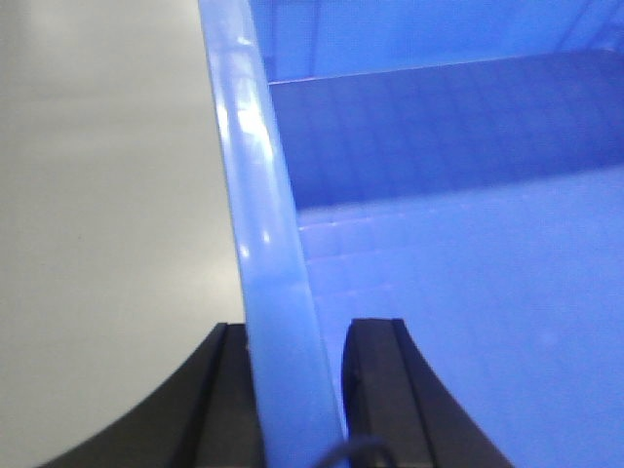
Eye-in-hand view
the surface at (449, 188)-to-surface at (433, 37) depth gap (m) = 0.060
the surface at (579, 436) depth from viewpoint (m) = 0.255
direct distance the surface at (269, 263)–the surface at (433, 37) (m) = 0.294
depth excess of the surface at (269, 263) over the surface at (237, 417) (m) = 0.026
